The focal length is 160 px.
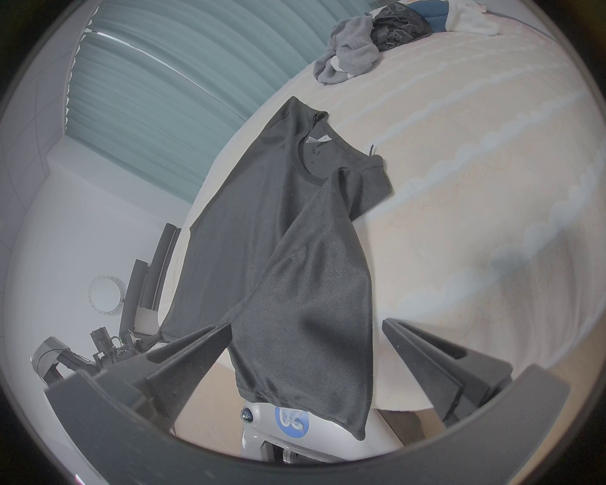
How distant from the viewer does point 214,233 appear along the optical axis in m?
0.348

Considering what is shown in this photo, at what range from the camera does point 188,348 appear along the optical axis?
0.179 ft

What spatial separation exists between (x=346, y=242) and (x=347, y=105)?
23.7 centimetres

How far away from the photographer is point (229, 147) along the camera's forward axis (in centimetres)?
88.2

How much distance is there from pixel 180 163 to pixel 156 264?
131.4 centimetres

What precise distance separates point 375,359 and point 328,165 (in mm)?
184

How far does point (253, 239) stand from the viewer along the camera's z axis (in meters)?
0.216

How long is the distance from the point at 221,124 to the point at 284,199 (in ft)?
5.793

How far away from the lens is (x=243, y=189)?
321mm

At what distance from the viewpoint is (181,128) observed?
4.146 ft

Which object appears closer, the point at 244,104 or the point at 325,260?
the point at 325,260

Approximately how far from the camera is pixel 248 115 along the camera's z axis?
1.263 meters

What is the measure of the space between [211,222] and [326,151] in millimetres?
352

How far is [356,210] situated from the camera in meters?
0.129

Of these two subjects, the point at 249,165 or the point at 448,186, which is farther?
the point at 249,165

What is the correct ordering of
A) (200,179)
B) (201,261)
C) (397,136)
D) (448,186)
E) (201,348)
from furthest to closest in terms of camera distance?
(200,179), (201,261), (397,136), (448,186), (201,348)

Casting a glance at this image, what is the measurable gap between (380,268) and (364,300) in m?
0.023

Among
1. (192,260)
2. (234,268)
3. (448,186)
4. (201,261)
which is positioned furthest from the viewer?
(192,260)

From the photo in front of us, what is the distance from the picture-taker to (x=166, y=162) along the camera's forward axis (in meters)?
1.575

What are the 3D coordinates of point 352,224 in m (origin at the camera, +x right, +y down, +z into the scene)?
(0.041, -0.015, 0.130)

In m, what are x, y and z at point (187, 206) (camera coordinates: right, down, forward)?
(-1.817, -0.580, 2.238)

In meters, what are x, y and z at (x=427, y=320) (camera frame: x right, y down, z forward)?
(0.070, 0.044, 0.072)

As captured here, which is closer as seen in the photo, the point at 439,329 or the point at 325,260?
the point at 439,329
